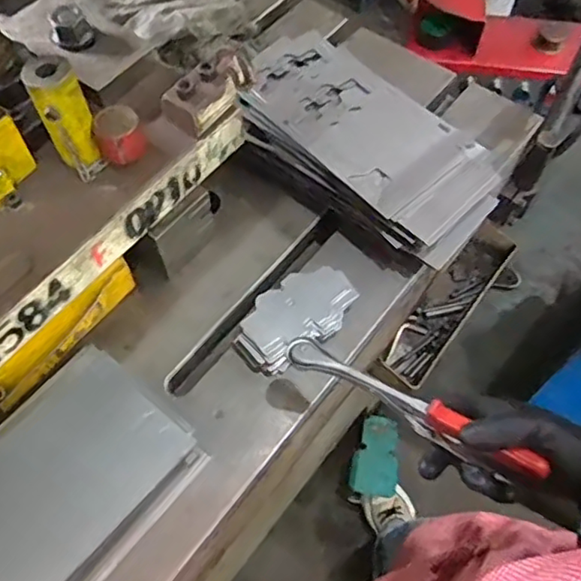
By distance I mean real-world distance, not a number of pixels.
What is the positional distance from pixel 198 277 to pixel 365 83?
11.85 inches

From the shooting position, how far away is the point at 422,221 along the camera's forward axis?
61.4 cm

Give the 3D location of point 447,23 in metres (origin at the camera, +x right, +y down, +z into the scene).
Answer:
(0.306, -0.521, 1.154)

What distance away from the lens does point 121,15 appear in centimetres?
79.4

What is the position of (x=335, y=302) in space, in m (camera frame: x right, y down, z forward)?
(0.046, 0.012, 0.597)

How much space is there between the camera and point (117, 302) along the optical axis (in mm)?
592

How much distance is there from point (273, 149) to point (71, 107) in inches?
9.52

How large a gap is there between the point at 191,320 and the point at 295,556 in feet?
2.94

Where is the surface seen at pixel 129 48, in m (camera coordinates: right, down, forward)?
(-0.163, -0.245, 0.599)

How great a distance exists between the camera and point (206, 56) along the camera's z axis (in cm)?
78.9

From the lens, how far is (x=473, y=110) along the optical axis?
761 mm

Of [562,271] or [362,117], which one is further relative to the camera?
[562,271]

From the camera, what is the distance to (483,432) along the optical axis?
427 mm

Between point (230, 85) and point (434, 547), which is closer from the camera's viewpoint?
point (230, 85)

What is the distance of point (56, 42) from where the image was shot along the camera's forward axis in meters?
0.59

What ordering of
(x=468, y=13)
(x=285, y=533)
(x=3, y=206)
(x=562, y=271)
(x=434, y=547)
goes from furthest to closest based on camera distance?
(x=562, y=271), (x=285, y=533), (x=468, y=13), (x=434, y=547), (x=3, y=206)

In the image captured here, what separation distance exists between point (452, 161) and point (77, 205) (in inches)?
15.40

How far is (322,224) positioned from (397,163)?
10.7 cm

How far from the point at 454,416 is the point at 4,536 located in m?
0.36

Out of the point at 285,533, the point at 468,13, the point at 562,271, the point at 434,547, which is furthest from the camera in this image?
the point at 562,271

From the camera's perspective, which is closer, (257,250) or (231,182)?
(257,250)

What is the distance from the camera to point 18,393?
1.776ft

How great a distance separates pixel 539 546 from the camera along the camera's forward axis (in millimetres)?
509
